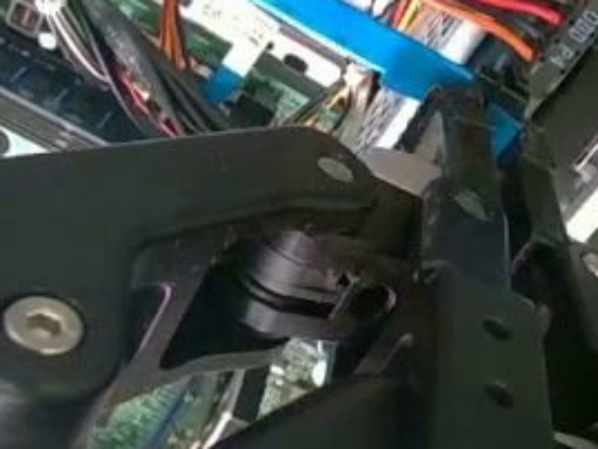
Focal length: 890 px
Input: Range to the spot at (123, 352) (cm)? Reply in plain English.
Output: Somewhere near 7.5 cm.
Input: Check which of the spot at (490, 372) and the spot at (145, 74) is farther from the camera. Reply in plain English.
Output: It would be the spot at (145, 74).
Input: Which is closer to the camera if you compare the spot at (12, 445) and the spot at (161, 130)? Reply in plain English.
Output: Should be the spot at (12, 445).
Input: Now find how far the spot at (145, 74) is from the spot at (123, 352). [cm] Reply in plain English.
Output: I'd say 18.9 cm.
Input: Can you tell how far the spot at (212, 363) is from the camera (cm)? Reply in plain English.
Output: Its depth is about 10.7 cm.
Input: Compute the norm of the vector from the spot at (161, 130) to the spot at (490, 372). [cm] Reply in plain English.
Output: I get 19.8 cm.
